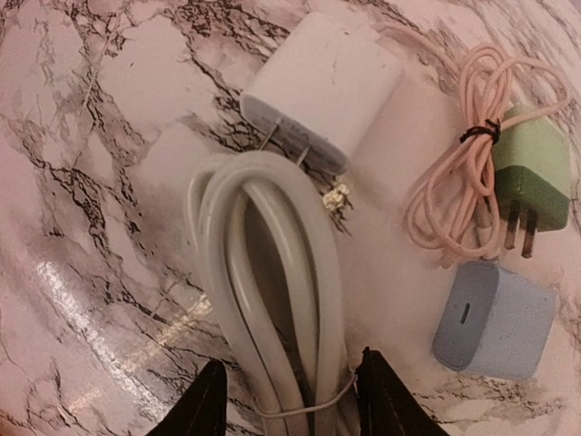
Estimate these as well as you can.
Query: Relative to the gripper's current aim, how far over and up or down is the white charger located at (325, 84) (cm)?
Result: 1.2 cm to the right, then 8.4 cm up
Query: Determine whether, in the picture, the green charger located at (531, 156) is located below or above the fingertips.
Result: Above
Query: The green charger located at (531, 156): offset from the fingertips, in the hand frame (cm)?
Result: 9.8 cm to the right, then 6.7 cm up, then 3.5 cm forward
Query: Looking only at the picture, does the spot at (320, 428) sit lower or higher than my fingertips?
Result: Lower
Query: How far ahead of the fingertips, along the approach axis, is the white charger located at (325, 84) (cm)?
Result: About 3.8 cm
